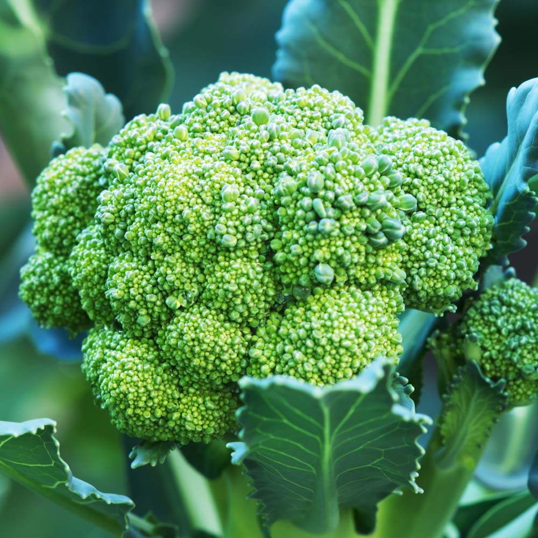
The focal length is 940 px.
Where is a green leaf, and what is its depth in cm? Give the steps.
Pixel: (328, 444)
Opposite edges: (233, 461), (429, 423)
Size in the image = √((429 − 233)² + (461 − 423)²) = 200 px
Real size ≈ 4.8 cm
Depth = focal length × real size ÷ size in the image = 940 × 4.8 ÷ 200 = 22.6 cm
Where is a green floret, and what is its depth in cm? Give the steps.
Pixel: (247, 247)
Opposite edges: (30, 305), (482, 185)
Size in the image = √((482 − 30)² + (305 − 185)²) = 468 px
Real size ≈ 12.2 cm
Depth = focal length × real size ÷ size in the image = 940 × 12.2 ÷ 468 = 24.5 cm
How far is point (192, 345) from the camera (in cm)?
24.3
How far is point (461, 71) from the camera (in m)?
0.303
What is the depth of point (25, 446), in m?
0.236
